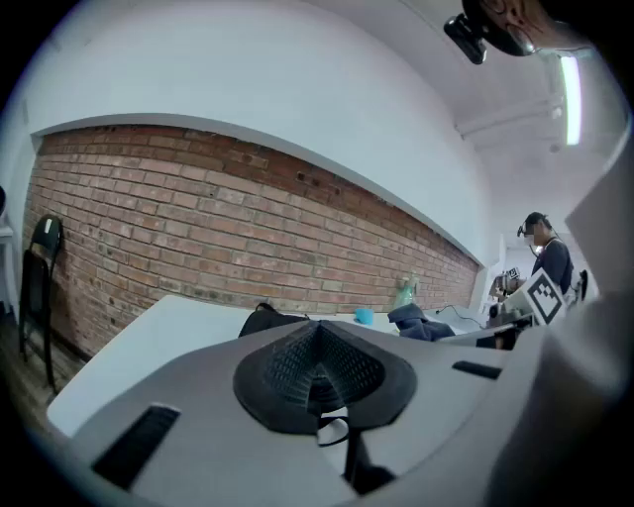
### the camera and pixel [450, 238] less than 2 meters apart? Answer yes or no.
yes

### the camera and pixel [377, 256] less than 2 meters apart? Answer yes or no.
yes

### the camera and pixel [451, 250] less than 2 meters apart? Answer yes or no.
yes

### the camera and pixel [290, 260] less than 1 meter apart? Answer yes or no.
yes

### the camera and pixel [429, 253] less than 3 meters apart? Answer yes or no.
yes

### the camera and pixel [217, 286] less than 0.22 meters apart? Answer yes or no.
no

